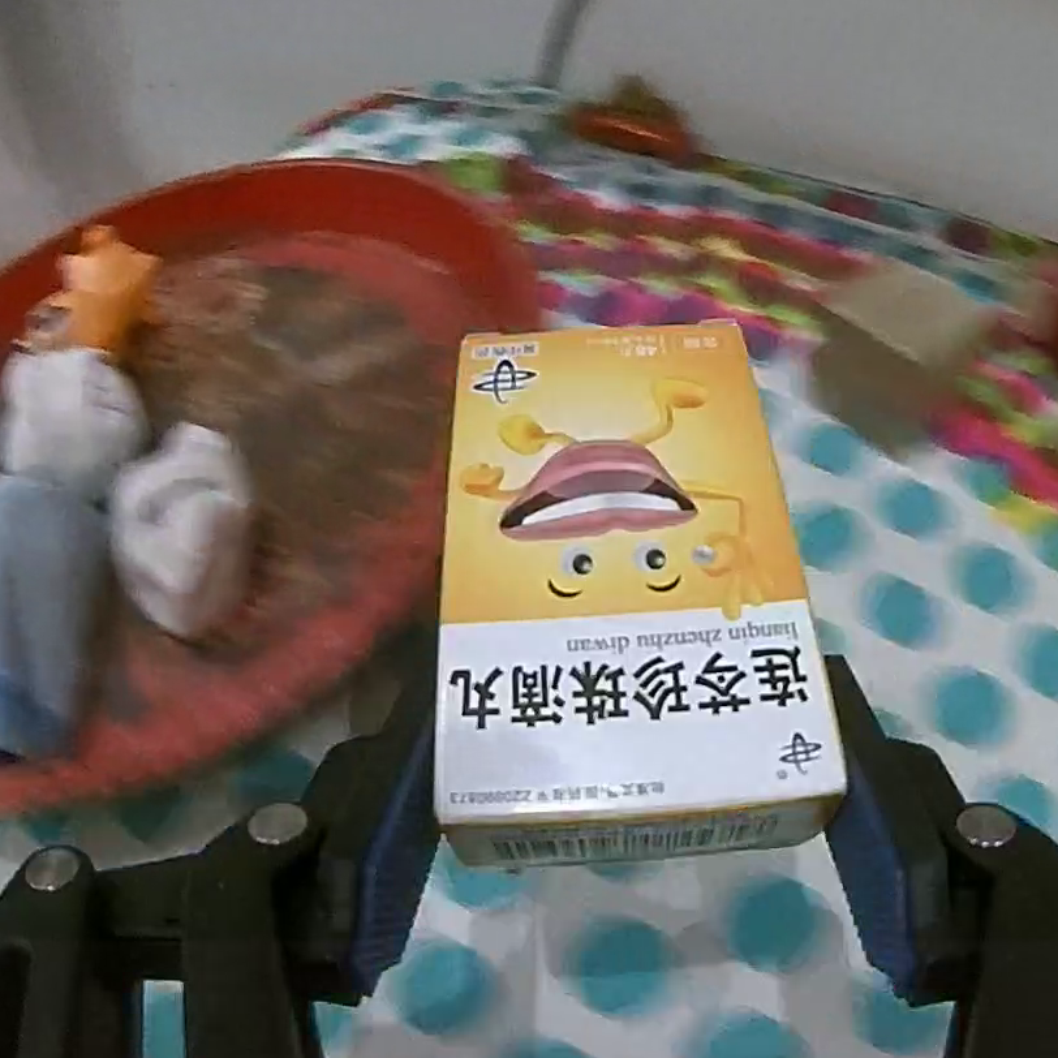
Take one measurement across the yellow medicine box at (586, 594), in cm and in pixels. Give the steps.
Real span ~ 5.0 cm
Edge pixels: (439, 606), (804, 577)
Apparent span = sqrt((804 - 439)**2 + (606 - 577)**2) = 366 px
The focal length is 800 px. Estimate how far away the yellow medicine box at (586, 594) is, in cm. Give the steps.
Depth = focal length * real span / apparent span = 800 * 5.0 / 366 = 10.9 cm
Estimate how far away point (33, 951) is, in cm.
4.9
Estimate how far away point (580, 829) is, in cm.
8.9
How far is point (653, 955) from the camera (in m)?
0.157
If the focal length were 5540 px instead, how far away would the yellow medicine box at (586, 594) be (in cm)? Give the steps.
Depth = focal length * real span / apparent span = 5540 * 5.0 / 366 = 75.7 cm
